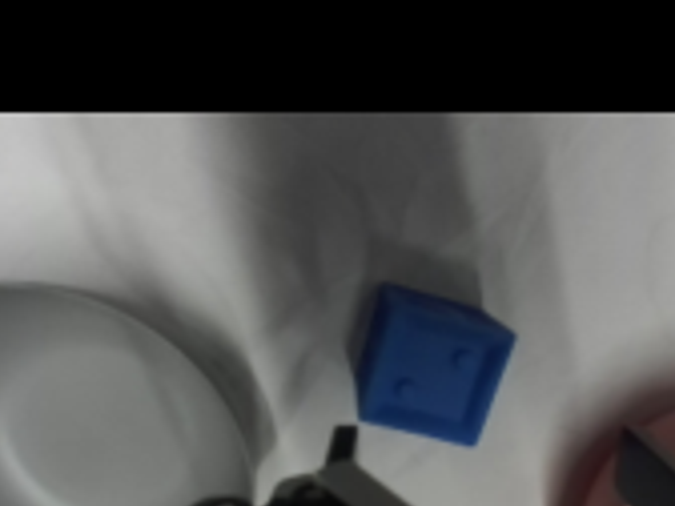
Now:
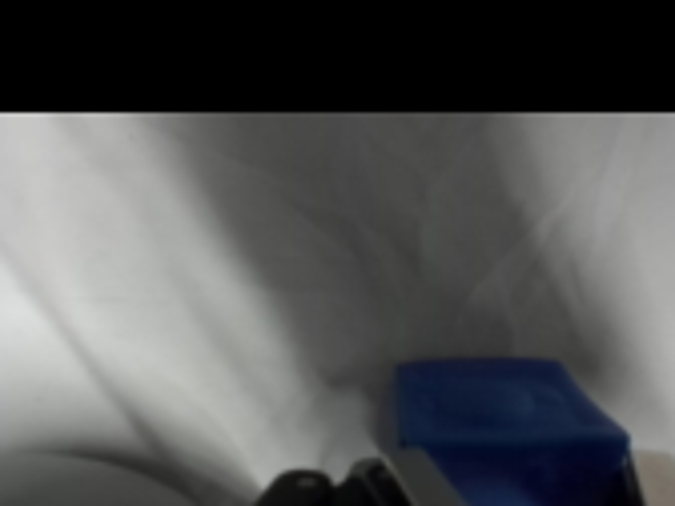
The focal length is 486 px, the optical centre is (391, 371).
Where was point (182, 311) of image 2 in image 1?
[231, 224]
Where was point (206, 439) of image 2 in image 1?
[222, 323]
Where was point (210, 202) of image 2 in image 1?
[271, 155]
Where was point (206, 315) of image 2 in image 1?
[247, 231]
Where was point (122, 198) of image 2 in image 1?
[211, 137]
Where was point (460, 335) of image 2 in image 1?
[417, 284]
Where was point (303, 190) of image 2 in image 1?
[335, 162]
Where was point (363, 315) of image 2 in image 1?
[356, 255]
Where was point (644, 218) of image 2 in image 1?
[543, 233]
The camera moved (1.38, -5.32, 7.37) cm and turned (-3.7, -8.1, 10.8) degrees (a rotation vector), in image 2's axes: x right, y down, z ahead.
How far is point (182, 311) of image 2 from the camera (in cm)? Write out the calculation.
Same point in image 1: (231, 224)
Lens distortion: small
Without the rotation = (231, 224) rotated by (3.7, 8.1, -10.8) degrees = (275, 222)
Shift in x = 275 − 182 = 93 px
Pixels from centre = 275 − 391 = -116 px
Depth = (focal length × move right − pixels from centre × move ahead) ÷ shift = (486 × 1.38 − (-116) × 7.37) ÷ 93 = (670.68 − (-854.92)) ÷ 93 = 1525.6 ÷ 93 = 16.4 cm
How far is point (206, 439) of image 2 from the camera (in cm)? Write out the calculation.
Same point in image 1: (222, 323)
Lens distortion: small
Without the rotation = (222, 323) rotated by (3.7, 8.1, -10.8) degrees = (286, 319)
Shift in y = 319 − 439 = -120 px
Pixels from centre = 319 − 371 = -52 px
Depth = (focal length × move down − pixels from centre × move ahead) ÷ shift = (486 × (-5.32) − (-52) × 7.37) ÷ (-120) = (-2585.52 − (-383.24)) ÷ (-120) = -2202.28 ÷ (-120) = 18.4 cm
